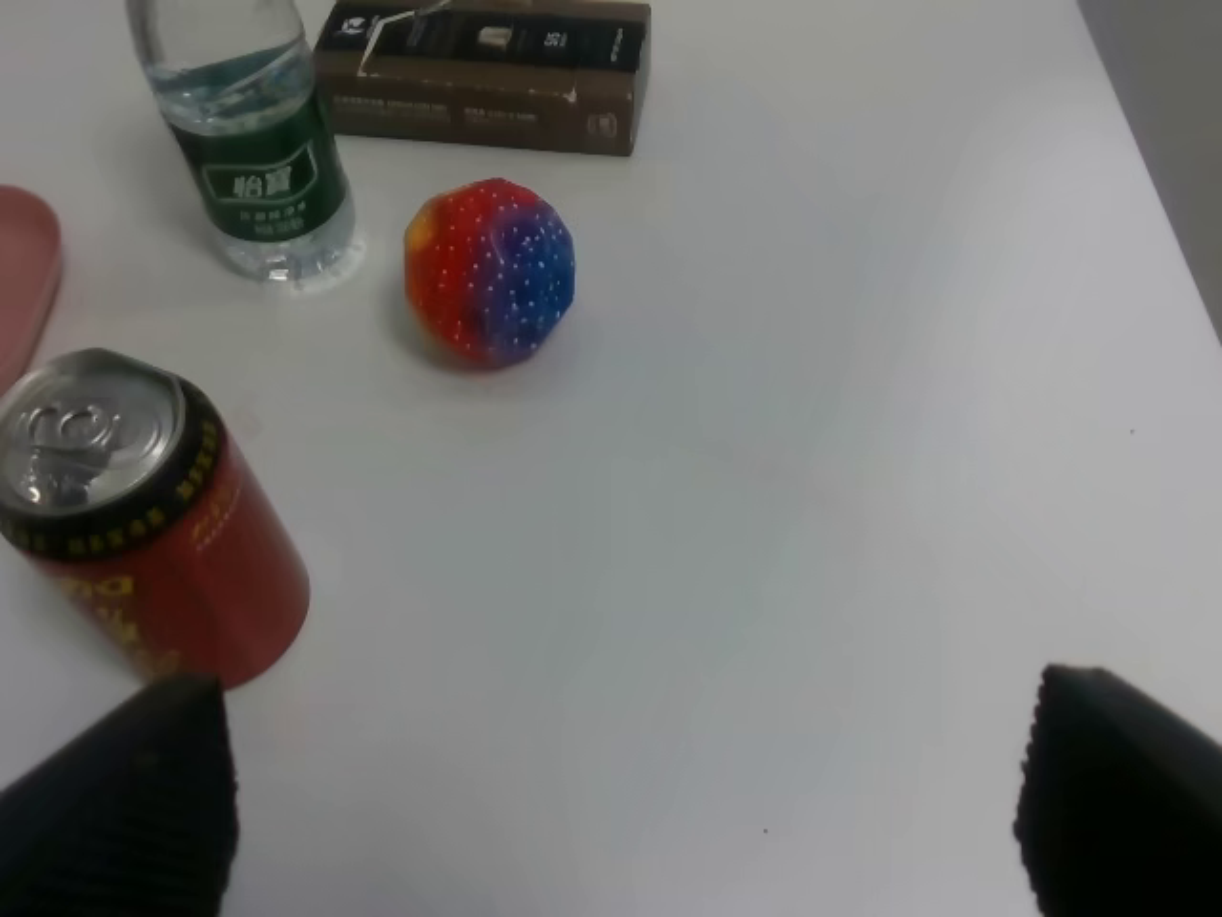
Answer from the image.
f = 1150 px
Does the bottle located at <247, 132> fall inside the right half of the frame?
No
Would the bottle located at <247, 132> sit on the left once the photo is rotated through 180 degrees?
No
